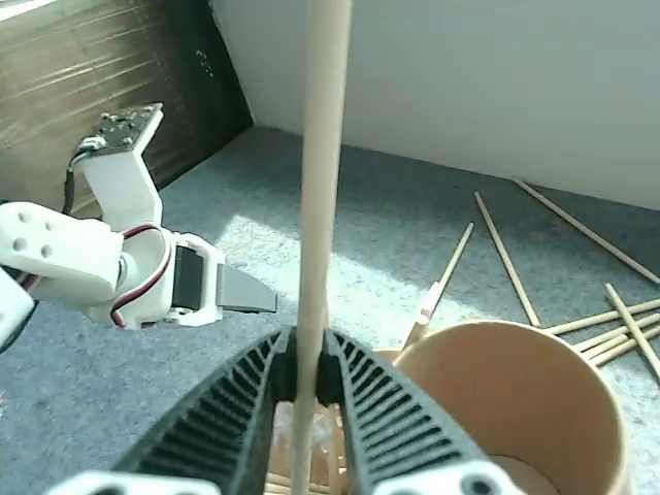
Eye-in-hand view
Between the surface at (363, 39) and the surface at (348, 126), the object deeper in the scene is the surface at (348, 126).
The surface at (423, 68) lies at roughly 0.512m from the camera.
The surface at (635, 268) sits 0.396m from the camera.
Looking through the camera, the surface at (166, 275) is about 0.240m away.
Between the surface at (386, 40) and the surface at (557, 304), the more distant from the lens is the surface at (386, 40).
